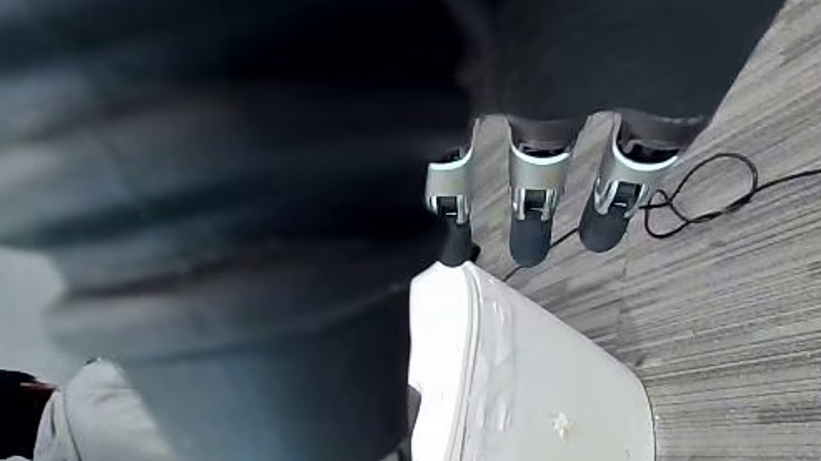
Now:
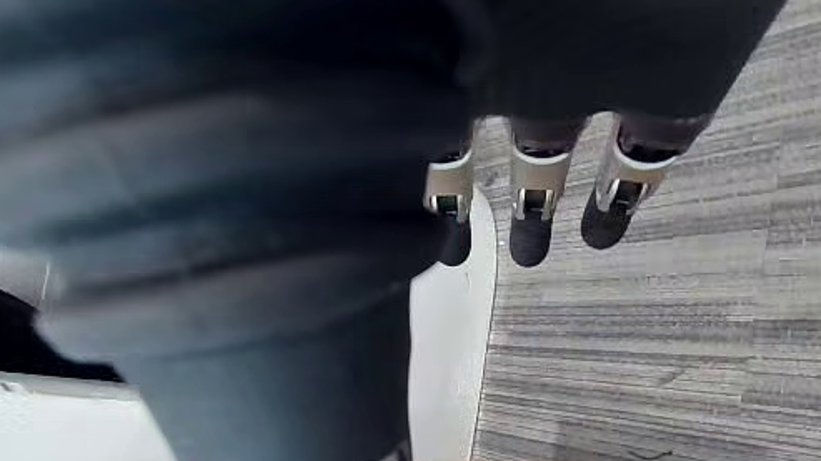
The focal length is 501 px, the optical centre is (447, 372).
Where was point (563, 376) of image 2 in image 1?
out of view
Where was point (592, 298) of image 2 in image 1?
out of view
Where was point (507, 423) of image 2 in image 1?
out of view
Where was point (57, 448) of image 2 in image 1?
out of view
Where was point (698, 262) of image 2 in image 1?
out of view
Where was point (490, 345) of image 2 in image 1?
out of view
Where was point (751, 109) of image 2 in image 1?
out of view
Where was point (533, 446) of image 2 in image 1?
out of view
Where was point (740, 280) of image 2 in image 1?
out of view
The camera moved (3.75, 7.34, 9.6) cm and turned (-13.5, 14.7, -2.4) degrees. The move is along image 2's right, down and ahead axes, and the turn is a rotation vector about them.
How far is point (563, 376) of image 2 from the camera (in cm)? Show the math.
Match in image 1: out of view, so can't triangulate
Depth: about 63.6 cm
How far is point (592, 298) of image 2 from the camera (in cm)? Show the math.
Match in image 1: out of view, so can't triangulate
Depth: about 62.4 cm
